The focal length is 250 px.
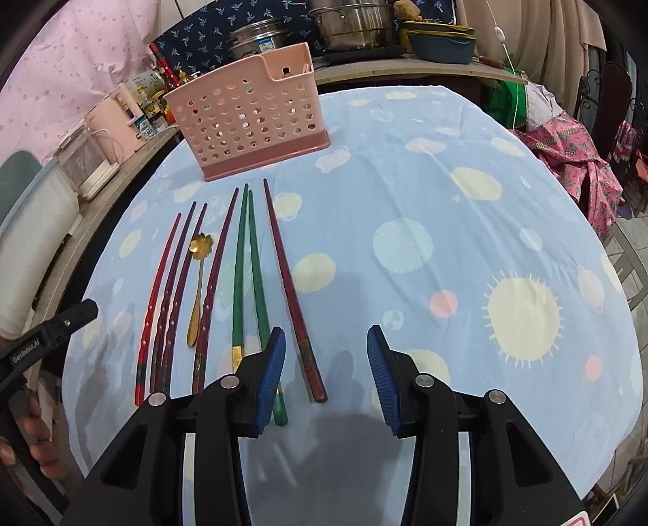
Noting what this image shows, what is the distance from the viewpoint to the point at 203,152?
0.281 m

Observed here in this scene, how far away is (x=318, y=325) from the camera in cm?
16.2

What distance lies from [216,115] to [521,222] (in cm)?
34.5

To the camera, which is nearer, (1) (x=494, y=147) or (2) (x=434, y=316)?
(2) (x=434, y=316)

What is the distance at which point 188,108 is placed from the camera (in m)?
0.224

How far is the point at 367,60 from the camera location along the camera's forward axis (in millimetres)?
604

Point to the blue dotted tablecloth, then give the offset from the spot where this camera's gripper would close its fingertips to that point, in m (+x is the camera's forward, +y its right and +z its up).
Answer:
[425, 182], offset (0.084, 0.094, 0.121)

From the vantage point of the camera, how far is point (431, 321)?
0.478 ft

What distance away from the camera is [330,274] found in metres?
0.182

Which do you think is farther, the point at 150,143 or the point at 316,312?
the point at 150,143

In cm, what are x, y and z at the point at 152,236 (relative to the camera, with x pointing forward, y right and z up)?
(27.7, -23.3, 4.8)

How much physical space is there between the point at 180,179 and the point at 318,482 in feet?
1.437

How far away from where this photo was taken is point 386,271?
0.567 ft

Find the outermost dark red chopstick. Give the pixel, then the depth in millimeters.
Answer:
(287, 283), 183 millimeters

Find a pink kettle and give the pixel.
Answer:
(118,117)

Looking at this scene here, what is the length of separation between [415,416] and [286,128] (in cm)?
31.1

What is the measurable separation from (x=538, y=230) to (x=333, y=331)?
0.644ft

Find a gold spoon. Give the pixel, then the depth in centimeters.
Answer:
(199, 283), 20.9 centimeters

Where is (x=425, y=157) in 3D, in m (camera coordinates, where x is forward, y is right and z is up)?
(0.237, 0.109, 0.125)

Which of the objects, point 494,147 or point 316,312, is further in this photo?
point 494,147

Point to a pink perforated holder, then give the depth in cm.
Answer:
(247,125), 26.1 cm

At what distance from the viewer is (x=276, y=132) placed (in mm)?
272
